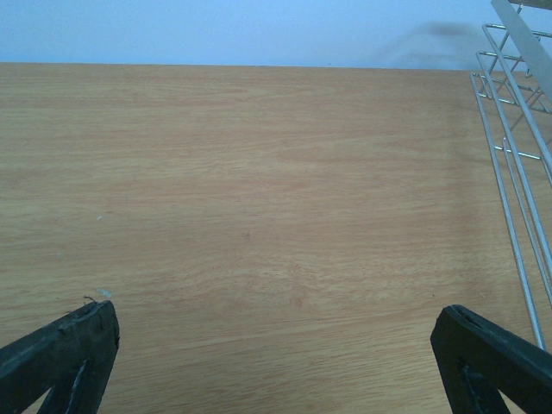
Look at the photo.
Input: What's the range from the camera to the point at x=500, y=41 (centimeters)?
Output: The scene depth at the point at x=500, y=41 is 45.4 cm.
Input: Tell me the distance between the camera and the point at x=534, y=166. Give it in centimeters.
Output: Looking through the camera, the point at x=534, y=166 is about 32.2 cm away.
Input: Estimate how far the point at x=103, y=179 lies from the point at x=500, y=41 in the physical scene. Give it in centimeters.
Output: Between the point at x=500, y=41 and the point at x=103, y=179, the distance is 52.1 cm.
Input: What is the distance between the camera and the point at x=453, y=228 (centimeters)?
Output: Seen from the camera, the point at x=453, y=228 lies at a depth of 25.2 cm.
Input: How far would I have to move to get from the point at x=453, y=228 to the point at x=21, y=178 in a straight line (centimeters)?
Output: The distance of the point at x=453, y=228 from the point at x=21, y=178 is about 32.4 cm.
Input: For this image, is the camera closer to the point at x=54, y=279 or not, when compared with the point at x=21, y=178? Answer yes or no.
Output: yes
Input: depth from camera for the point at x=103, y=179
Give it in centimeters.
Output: The range from the camera to the point at x=103, y=179 is 25.5 cm.
